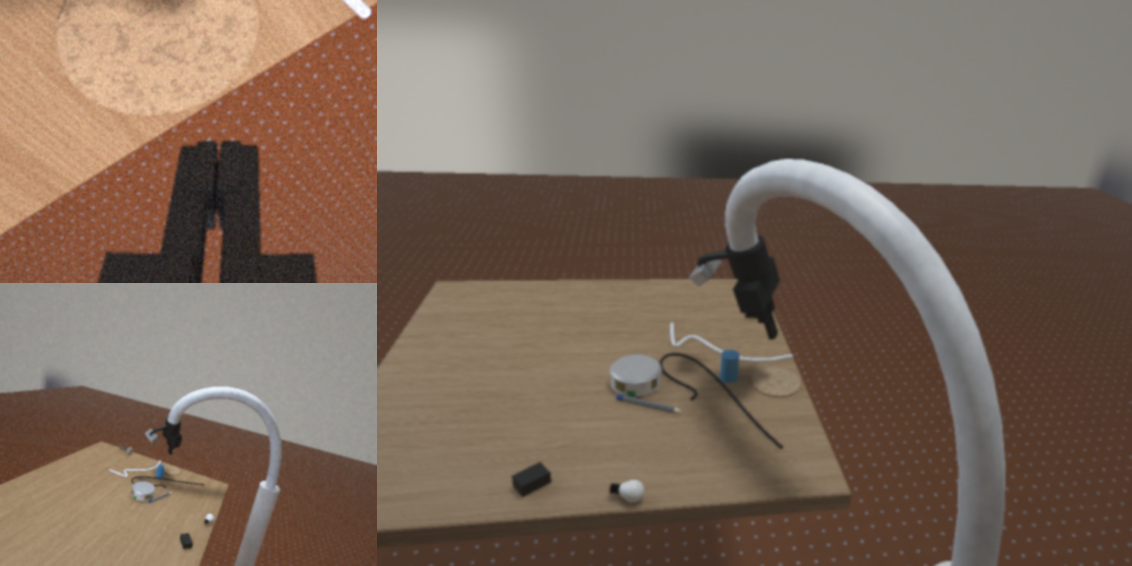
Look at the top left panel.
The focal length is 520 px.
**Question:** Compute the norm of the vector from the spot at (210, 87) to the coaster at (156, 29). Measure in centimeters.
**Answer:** approximately 4 cm

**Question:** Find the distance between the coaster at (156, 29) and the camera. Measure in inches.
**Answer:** approximately 8 in

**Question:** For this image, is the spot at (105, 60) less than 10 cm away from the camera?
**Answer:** no

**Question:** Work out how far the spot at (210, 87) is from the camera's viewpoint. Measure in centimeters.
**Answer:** approximately 24 cm

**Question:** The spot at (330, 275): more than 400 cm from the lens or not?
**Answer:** no

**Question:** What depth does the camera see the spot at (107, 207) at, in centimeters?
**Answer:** approximately 178 cm

